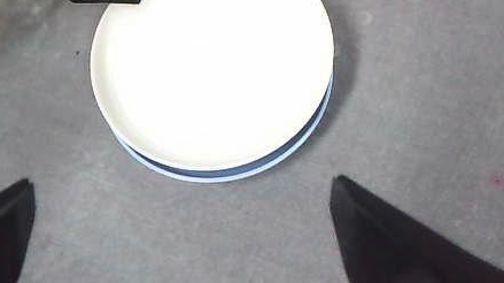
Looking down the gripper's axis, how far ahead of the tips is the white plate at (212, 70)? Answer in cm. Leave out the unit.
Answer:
30.9
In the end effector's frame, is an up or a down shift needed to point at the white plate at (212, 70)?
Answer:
down
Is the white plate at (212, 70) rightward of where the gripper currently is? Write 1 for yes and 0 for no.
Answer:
1
